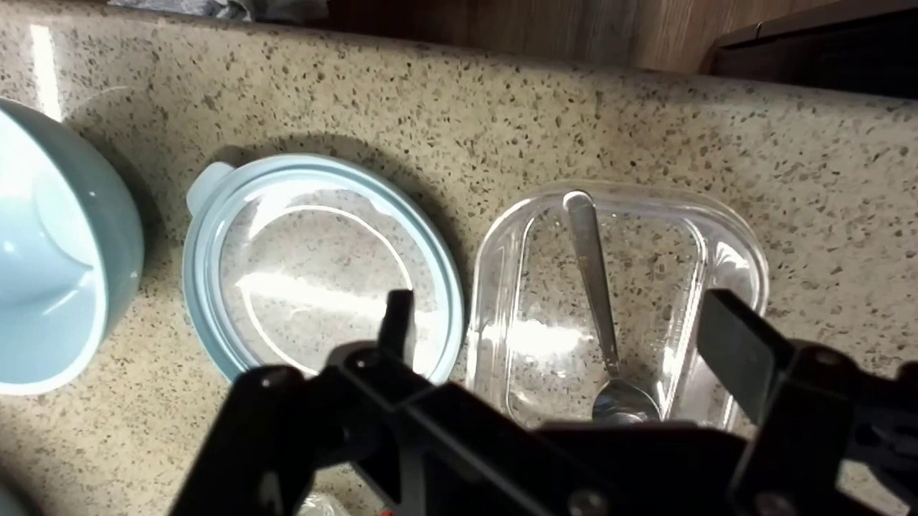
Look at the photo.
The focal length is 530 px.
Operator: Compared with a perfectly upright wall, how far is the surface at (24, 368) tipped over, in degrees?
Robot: 35 deg.
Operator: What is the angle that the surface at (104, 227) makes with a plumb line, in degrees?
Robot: 22 deg.
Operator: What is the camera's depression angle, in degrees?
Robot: 68 deg.
